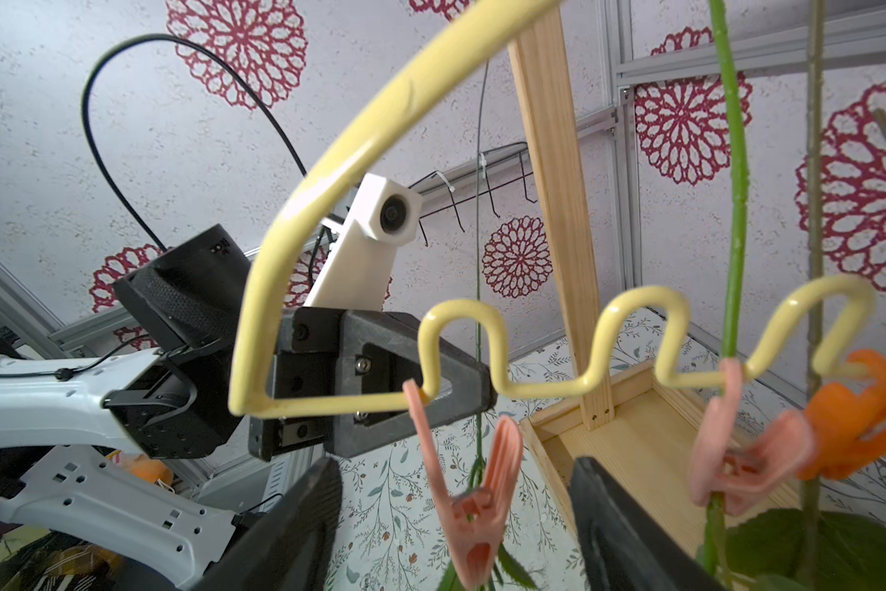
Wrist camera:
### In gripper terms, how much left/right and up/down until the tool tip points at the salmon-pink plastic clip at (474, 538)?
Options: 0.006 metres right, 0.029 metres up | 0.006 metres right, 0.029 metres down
0.006 metres right, 0.029 metres down

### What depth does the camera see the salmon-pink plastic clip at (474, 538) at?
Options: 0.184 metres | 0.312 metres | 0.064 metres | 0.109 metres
0.109 metres

